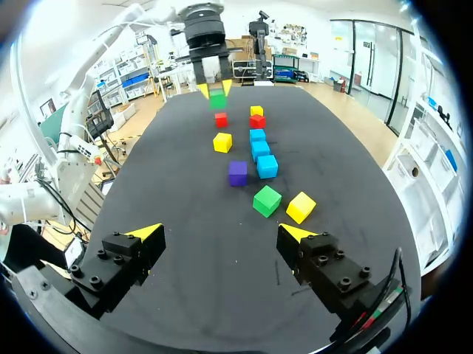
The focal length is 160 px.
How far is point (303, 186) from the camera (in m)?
0.26
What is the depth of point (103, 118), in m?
1.37
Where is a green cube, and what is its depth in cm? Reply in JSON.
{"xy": [267, 200], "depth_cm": 21.0}
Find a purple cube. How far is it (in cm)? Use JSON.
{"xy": [237, 169], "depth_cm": 25.7}
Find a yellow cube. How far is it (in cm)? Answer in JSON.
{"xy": [301, 206], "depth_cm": 19.6}
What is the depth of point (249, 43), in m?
2.58
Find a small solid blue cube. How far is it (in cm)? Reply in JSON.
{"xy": [267, 167], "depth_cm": 25.8}
